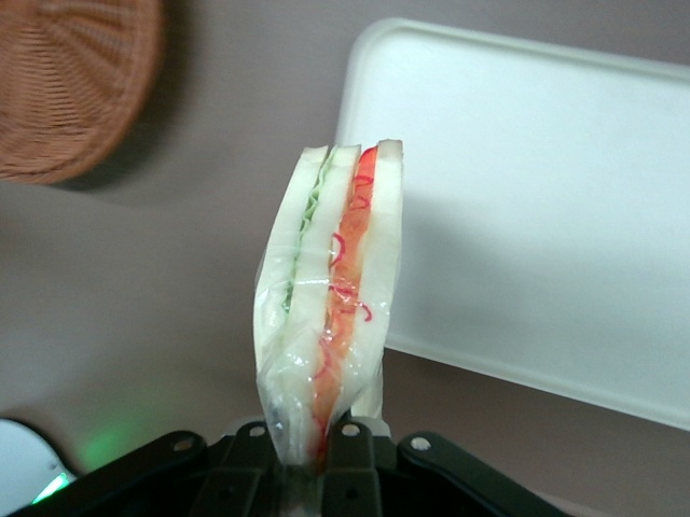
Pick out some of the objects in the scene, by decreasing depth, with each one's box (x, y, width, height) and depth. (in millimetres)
- brown wicker basket: [0, 0, 162, 183], 366 mm
- white plastic tray: [337, 19, 353, 411], 332 mm

